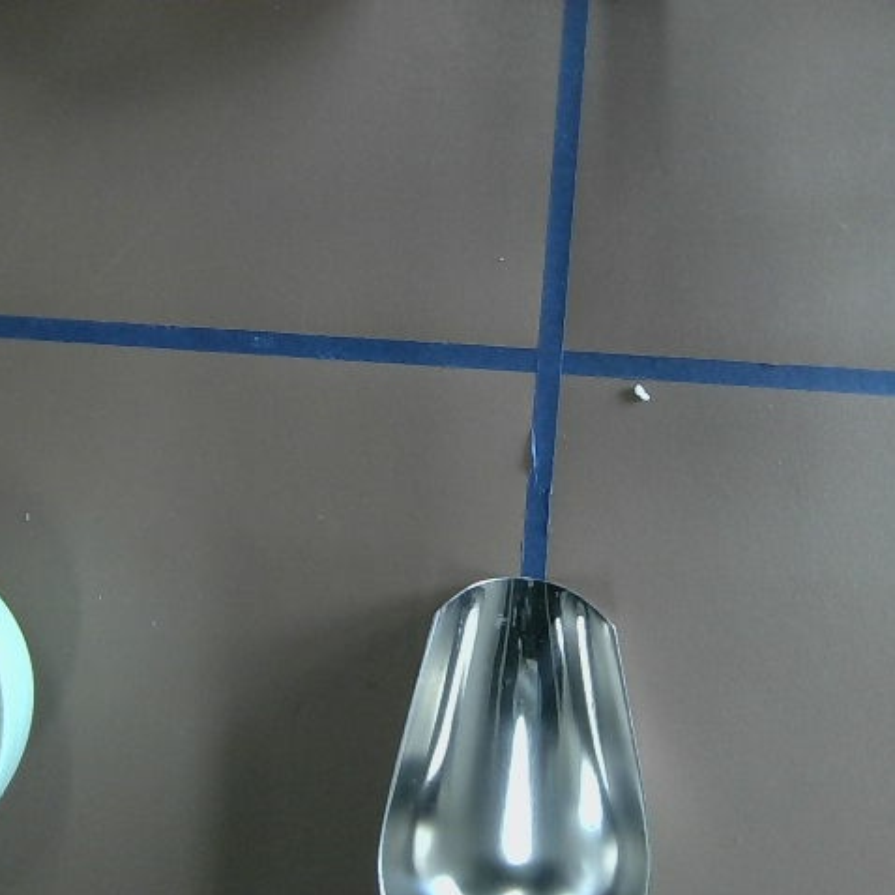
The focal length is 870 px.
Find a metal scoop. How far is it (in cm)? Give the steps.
Position in the image: (515, 794)
Endpoints: (403, 738), (633, 738)
Size in the image = 633 - 403 = 230 px
Real size ≈ 8.7 cm
Distance = focal length * real size / size in the image = 870 * 8.7 / 230 = 32.9 cm
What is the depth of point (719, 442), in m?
0.349
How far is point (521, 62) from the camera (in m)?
0.361
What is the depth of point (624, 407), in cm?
35.2
